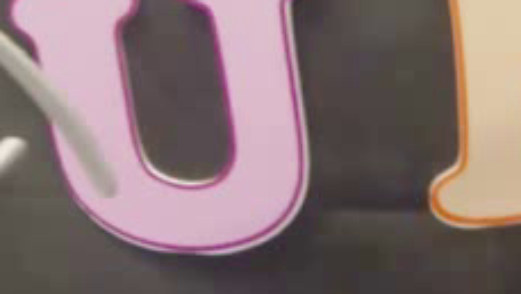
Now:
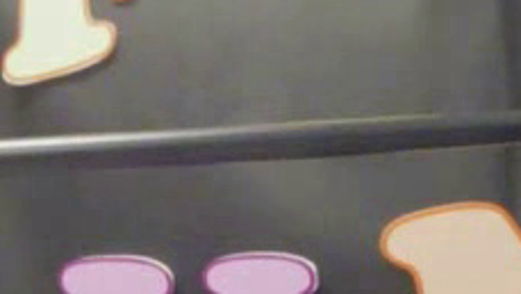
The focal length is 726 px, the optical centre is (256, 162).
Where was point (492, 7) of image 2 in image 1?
out of view
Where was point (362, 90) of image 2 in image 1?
out of view
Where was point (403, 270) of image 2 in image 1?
out of view
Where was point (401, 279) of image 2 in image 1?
out of view
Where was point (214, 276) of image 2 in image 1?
out of view
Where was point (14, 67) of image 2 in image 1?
out of view
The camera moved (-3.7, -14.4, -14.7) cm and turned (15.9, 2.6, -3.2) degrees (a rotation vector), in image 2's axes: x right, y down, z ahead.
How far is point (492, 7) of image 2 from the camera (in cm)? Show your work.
Same point in image 1: out of view, so can't triangulate
Estimated depth ≈ 74.9 cm
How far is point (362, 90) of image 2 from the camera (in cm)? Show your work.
Same point in image 1: out of view, so can't triangulate
Estimated depth ≈ 76.8 cm
